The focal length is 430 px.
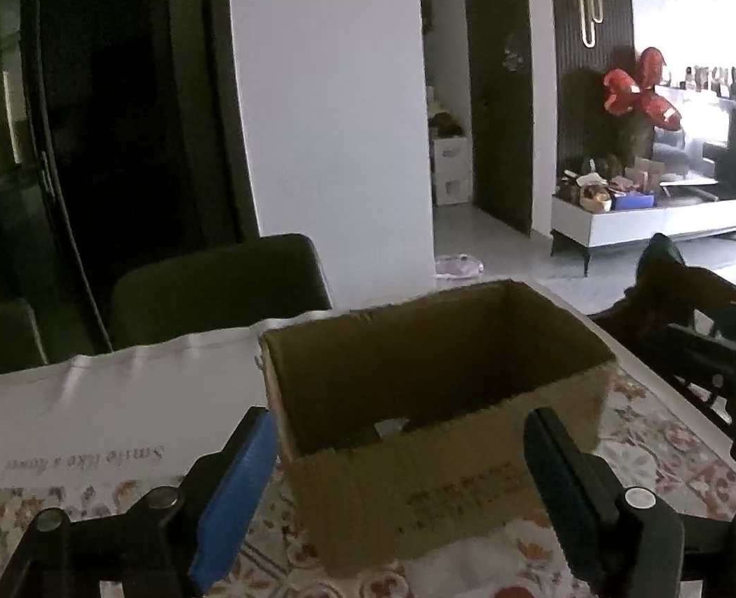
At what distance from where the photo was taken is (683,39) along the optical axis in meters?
2.034

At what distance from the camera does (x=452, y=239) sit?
116.39 inches

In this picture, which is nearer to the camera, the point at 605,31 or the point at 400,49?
the point at 400,49

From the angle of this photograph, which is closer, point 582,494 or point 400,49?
point 582,494

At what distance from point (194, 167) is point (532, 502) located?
4.792ft

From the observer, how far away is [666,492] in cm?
29.7

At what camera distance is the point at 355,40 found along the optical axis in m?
1.165

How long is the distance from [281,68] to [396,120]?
1.344ft

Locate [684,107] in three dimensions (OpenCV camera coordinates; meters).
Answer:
(2.205, -1.378, 2.203)

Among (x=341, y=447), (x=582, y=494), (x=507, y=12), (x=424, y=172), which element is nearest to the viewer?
(x=582, y=494)

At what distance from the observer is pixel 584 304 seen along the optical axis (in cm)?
198.5

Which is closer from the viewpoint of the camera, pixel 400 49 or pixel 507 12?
pixel 400 49

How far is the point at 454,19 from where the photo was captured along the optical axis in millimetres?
3084

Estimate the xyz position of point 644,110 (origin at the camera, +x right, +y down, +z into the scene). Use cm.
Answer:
(163.0, -114.1, 199.1)

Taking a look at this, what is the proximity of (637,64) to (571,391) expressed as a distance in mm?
2893

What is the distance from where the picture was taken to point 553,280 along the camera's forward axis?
7.402 feet

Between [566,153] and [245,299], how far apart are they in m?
2.325

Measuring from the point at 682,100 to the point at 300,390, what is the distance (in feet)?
10.634

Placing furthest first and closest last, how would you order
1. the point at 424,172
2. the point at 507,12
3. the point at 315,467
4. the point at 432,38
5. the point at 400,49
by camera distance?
the point at 432,38 > the point at 507,12 > the point at 424,172 > the point at 400,49 > the point at 315,467

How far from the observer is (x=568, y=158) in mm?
2324

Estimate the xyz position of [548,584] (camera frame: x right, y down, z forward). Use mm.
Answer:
(134, 220, 254)

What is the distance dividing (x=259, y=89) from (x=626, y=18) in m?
2.393

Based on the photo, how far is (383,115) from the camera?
1.298m
